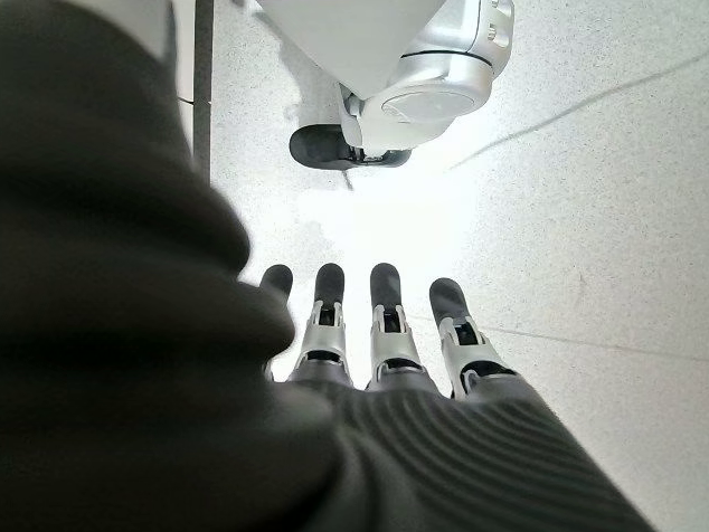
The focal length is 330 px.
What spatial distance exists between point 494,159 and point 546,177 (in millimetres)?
84

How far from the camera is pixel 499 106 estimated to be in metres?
0.523

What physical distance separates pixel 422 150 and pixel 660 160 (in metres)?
0.355

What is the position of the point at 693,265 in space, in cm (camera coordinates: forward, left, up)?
(56.8, -54.5, 0.1)

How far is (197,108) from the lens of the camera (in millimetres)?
450

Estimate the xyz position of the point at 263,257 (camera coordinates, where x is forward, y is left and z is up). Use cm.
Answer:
(58.3, 16.4, 1.5)

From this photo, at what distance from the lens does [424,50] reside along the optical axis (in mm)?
219

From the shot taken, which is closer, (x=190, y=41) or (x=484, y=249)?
(x=190, y=41)

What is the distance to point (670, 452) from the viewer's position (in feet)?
2.137

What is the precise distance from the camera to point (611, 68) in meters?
0.506

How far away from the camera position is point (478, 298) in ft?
1.936

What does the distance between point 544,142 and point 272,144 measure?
16.64 inches

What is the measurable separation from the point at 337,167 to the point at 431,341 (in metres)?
0.347

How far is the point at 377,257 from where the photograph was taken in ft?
1.906

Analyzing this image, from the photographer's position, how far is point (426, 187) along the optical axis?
55.4 cm

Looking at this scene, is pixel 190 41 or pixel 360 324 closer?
pixel 190 41

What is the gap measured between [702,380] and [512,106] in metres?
0.584

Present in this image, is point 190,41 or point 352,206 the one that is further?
point 352,206

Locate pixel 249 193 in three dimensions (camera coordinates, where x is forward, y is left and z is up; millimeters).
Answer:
(552, 178, 124)

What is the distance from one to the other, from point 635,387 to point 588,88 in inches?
20.09

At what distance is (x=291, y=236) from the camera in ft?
1.882
